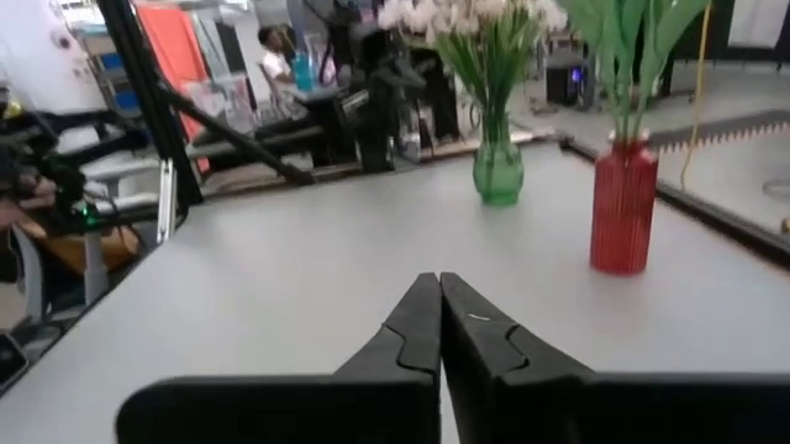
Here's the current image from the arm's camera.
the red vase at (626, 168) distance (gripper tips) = 12.3 inches
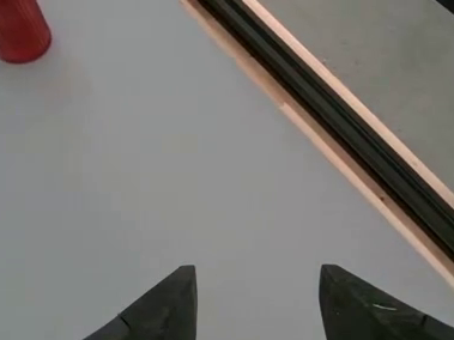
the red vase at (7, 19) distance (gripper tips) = 11.8 inches
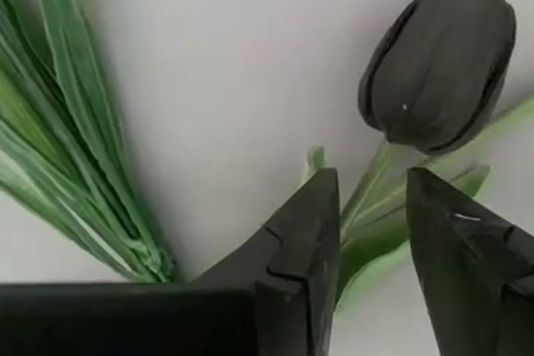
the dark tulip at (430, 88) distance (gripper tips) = 1.1 inches
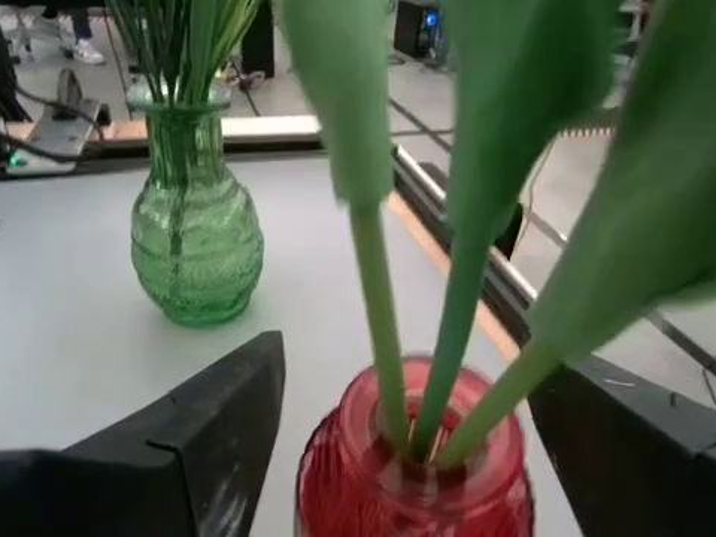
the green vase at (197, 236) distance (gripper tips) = 7.2 inches
